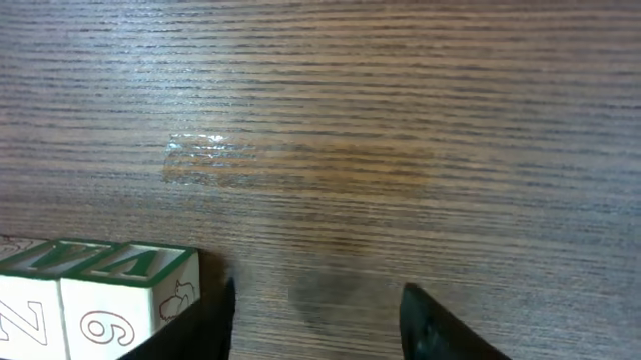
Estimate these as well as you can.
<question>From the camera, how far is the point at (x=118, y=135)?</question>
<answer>11.5cm.</answer>
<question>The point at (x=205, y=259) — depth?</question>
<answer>11.9cm.</answer>
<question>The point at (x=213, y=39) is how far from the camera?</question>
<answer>10.4cm.</answer>
